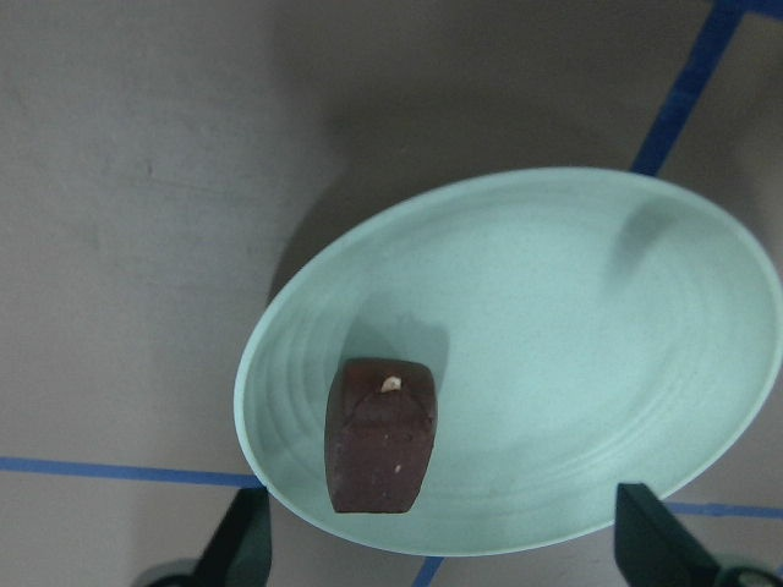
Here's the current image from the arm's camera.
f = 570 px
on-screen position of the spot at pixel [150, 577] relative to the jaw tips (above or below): Below
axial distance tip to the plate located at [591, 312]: 57 mm
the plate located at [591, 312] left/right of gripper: Right
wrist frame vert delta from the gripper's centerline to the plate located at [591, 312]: Up 45 mm
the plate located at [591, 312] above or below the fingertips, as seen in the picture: Above
